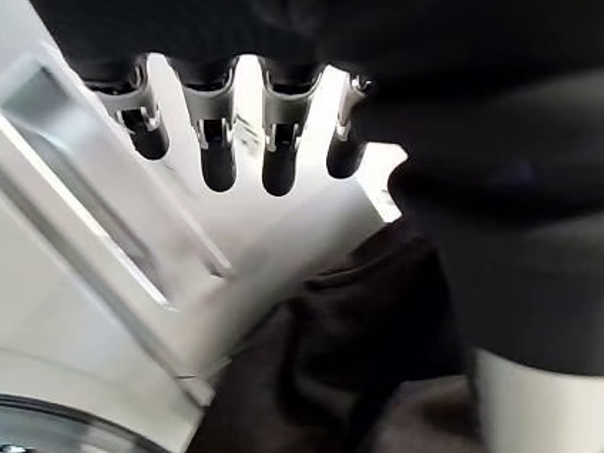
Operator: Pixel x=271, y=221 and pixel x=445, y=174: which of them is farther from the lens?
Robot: pixel x=271, y=221
